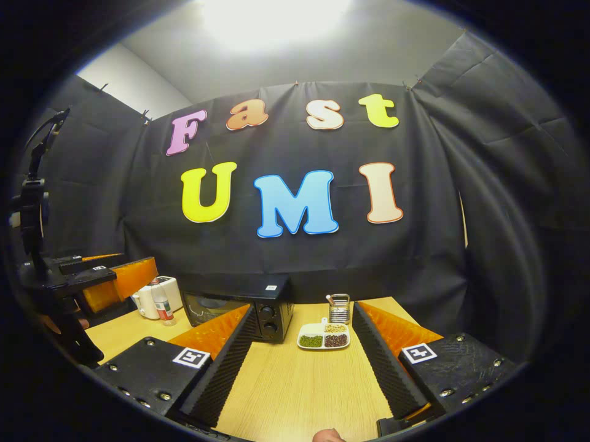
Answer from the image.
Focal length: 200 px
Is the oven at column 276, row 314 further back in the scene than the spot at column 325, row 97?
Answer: no
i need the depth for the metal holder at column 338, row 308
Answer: It's about 59.0 centimeters away.
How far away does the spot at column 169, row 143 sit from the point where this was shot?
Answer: Somewhere near 95.5 centimeters.
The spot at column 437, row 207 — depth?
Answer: I'd estimate 70.0 centimeters.
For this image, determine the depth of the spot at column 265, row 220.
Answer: It's about 81.6 centimeters away.
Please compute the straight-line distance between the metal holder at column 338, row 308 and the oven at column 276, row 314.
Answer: Approximately 23.2 centimeters.
